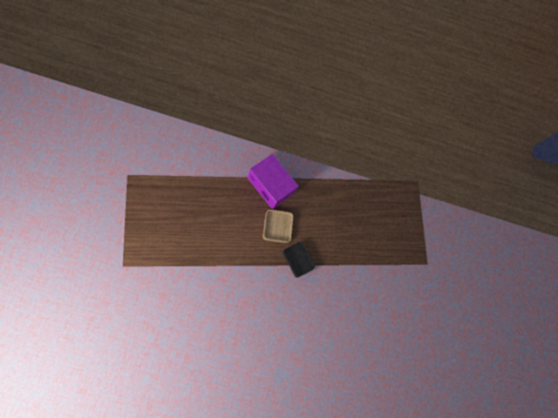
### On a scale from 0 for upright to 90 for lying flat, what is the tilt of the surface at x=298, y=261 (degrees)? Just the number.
90

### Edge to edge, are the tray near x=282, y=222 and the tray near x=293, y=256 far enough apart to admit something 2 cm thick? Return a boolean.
False

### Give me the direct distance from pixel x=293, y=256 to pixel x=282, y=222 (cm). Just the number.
8

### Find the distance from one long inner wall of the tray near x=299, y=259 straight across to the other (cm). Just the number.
5

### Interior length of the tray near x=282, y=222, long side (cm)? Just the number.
7

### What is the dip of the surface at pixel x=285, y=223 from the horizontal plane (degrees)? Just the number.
1

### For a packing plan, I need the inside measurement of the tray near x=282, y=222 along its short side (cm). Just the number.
6

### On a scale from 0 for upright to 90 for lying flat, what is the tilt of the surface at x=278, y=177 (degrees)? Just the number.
90

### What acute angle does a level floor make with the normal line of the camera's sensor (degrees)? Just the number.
72

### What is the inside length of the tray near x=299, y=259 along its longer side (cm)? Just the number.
7

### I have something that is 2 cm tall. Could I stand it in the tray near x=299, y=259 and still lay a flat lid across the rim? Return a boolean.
False

